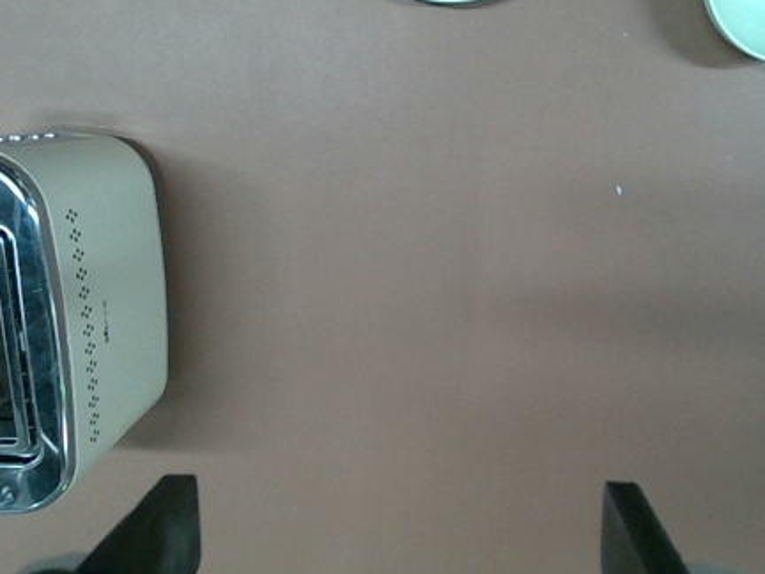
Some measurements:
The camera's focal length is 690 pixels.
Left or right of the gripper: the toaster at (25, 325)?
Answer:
left
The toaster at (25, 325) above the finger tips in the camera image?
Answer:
yes
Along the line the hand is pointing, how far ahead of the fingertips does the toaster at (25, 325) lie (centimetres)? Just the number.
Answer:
26.9
